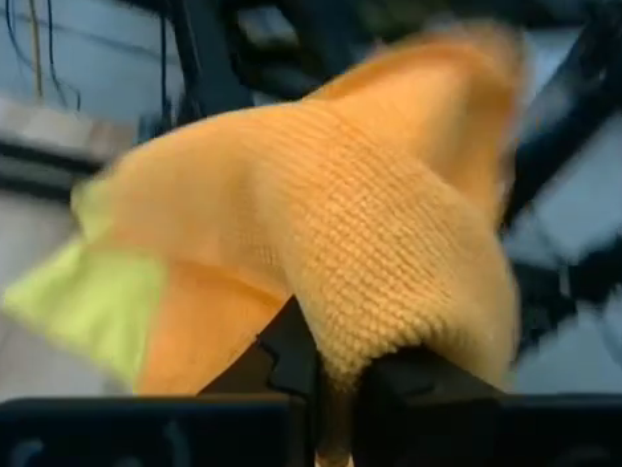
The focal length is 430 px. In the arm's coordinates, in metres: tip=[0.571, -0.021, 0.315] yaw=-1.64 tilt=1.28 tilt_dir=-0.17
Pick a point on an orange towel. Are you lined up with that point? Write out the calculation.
Orange towel: pixel (354, 327)
Going straight down, the gripper lands at: (324, 307)
Offset right in the image ≈ -0.005 m (measured in the arm's xy plane; from this camera angle, the point appears right of the landing spot)
Offset up in the image ≈ -0.025 m
Image right, in the arm's axes = (cos(yaw), sin(yaw)) = (cos(-1.64), sin(-1.64)) = (-0.069, -0.998)
Image up, in the arm's axes = (-sin(yaw), cos(yaw)) = (0.998, -0.069)
Move = offset right * image right + offset up * image up = -0.005 * (-0.069, -0.998) + (-0.025) * (0.998, -0.069) = (-0.025, 0.007) m
New position = tip + move = (0.571, -0.021) + (-0.025, 0.007) = (0.546, -0.014) m
Length of the move = sqrt((-0.025)^2 + 0.007^2) = 0.026 m
Lined up (within 0.02 m)? 0.026 >= 0.02, so no
